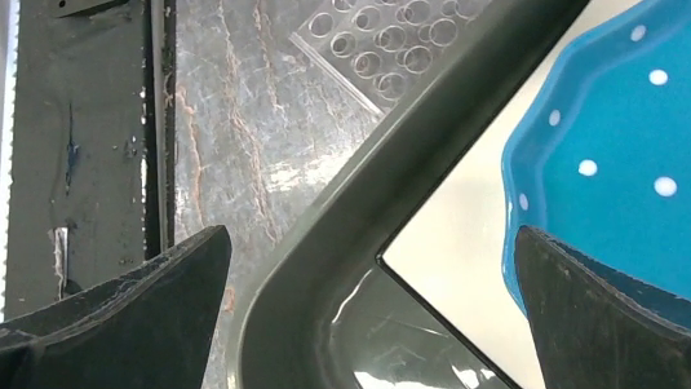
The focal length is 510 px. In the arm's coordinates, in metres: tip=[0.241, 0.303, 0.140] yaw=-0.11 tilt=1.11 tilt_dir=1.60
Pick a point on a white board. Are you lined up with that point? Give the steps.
White board: pixel (483, 248)
Going straight down, the gripper lands at: (421, 258)
Error right in the picture: about 0.028 m
Error up in the picture: about 0.004 m
Picture right, in the arm's axes = (cos(yaw), sin(yaw)) = (cos(-0.11), sin(-0.11)) = (0.994, -0.110)
Picture up, in the arm's axes = (-sin(yaw), cos(yaw)) = (0.110, 0.994)
Move = error right * picture right + error up * picture up = 0.028 * (0.994, -0.110) + 0.004 * (0.110, 0.994) = (0.028, 0.001) m
New position = tip + move = (0.241, 0.303) + (0.028, 0.001) = (0.269, 0.304) m
Distance to move = sqrt(0.028^2 + 0.001^2) = 0.028 m
Lined up (within 0.02 m)? 0.028 >= 0.02, so no
